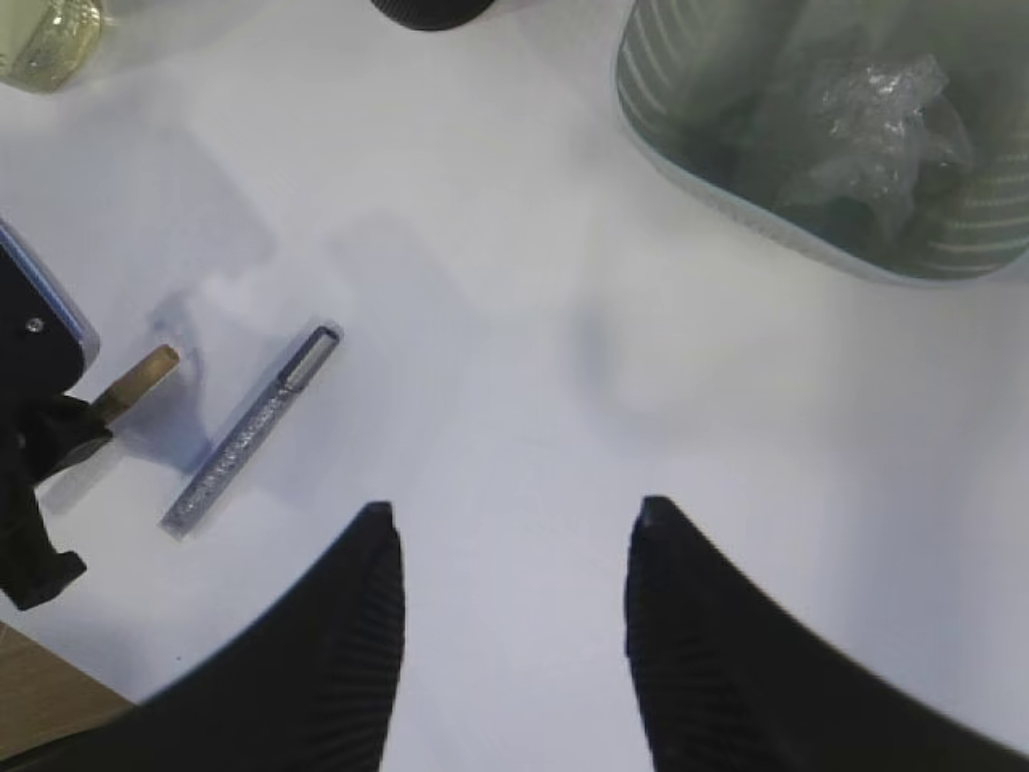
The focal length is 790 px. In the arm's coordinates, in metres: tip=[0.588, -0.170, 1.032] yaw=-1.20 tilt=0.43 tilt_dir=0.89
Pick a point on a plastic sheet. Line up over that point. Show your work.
Plastic sheet: pixel (878, 105)
Where the gripper would land: (618, 383)
Error right in the picture ≈ 0.098 m
Error up in the picture ≈ 0.108 m
Picture right, in the arm's axes = (cos(yaw), sin(yaw)) = (cos(-1.20), sin(-1.20)) = (0.362, -0.932)
Picture up, in the arm's axes = (-sin(yaw), cos(yaw)) = (0.932, 0.362)
Move = error right × picture right + error up × picture up = 0.098 × (0.362, -0.932) + 0.108 × (0.932, 0.362) = (0.136, -0.052) m
Target = tip + move = (0.588, -0.170) + (0.136, -0.052) = (0.724, -0.222) m
Length of the move = √(0.136² + (-0.052)²) = 0.146 m
Lined up already (within 0.02 m)? 0.146 ≥ 0.02, so no
